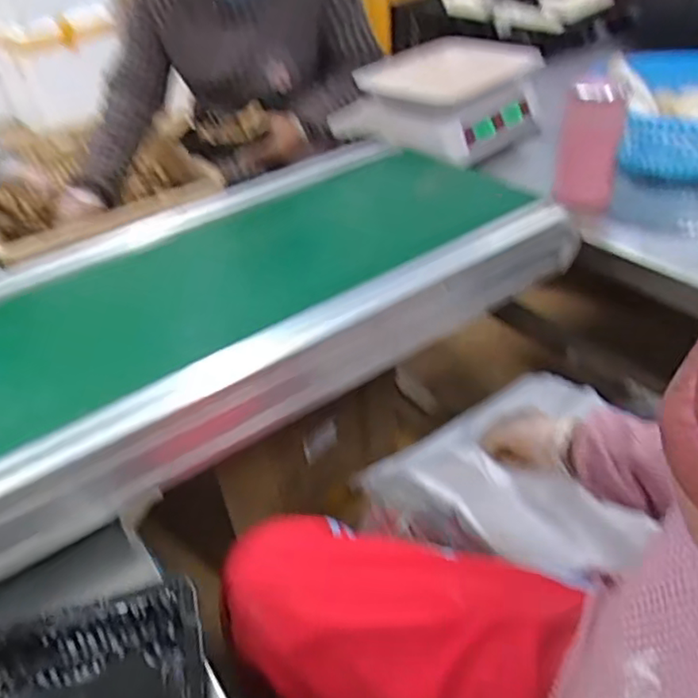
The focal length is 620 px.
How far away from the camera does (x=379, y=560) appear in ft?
1.656

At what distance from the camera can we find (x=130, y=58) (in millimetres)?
1190

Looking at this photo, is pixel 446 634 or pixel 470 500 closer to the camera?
pixel 446 634

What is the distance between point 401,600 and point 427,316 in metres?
0.296

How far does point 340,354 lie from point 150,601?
27.0 centimetres

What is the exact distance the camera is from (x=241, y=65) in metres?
1.115

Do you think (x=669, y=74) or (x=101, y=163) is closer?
(x=669, y=74)

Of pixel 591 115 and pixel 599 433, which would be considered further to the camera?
pixel 591 115

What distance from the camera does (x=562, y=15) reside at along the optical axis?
137.8cm

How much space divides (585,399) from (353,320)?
1.192ft

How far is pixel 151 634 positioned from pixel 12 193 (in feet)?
3.506

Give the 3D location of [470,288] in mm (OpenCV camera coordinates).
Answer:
(134, -67, 678)

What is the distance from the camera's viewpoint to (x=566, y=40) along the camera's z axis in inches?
49.25

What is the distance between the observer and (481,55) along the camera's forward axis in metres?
1.053

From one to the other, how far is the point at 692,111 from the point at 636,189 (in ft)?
0.554

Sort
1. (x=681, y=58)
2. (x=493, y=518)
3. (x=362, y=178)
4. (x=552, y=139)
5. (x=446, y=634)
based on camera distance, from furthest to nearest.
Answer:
(x=552, y=139), (x=681, y=58), (x=362, y=178), (x=493, y=518), (x=446, y=634)

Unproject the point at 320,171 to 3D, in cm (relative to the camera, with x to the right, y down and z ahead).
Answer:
(-3.9, -24.3, 84.6)

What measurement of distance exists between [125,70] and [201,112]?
0.161 m

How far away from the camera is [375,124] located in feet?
3.085

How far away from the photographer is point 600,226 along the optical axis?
0.752 metres

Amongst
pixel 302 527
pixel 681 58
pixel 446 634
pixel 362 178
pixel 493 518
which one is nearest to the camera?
pixel 446 634

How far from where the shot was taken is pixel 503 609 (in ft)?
1.516

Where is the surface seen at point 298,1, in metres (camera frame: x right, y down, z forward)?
(-0.089, -0.615, 1.096)
